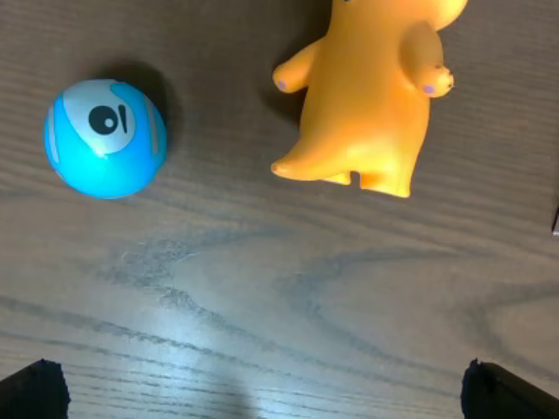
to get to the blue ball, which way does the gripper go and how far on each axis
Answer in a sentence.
6.9 cm left, 2.1 cm up and 13.2 cm forward to get there.
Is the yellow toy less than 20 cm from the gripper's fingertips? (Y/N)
Y
